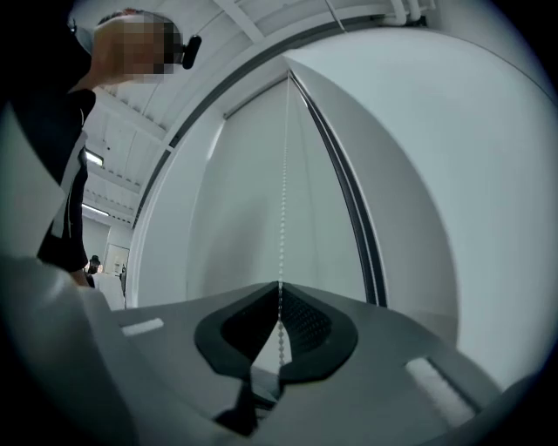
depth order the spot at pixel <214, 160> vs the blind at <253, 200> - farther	spot at pixel <214, 160>
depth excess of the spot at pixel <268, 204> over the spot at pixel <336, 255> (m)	0.134
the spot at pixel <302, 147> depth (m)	0.401
